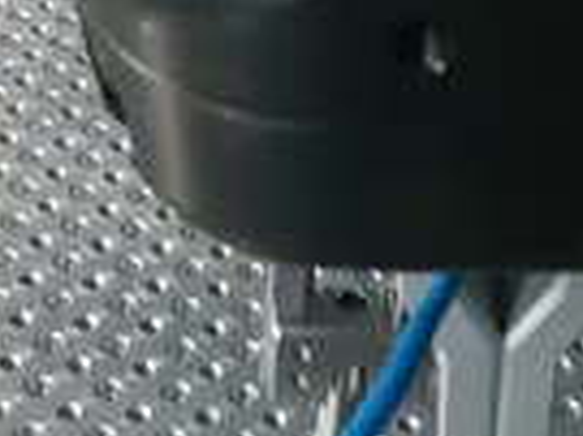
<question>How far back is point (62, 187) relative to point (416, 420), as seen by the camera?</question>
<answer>0.086 meters</answer>
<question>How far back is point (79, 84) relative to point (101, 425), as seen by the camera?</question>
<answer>0.150 meters</answer>
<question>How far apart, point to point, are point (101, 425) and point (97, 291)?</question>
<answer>0.061 meters</answer>
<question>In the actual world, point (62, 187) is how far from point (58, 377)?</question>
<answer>0.098 meters</answer>
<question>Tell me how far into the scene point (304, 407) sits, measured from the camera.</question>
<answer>0.391 meters</answer>
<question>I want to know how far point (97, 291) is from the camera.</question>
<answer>0.429 meters</answer>
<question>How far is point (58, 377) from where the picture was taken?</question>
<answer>0.396 meters</answer>
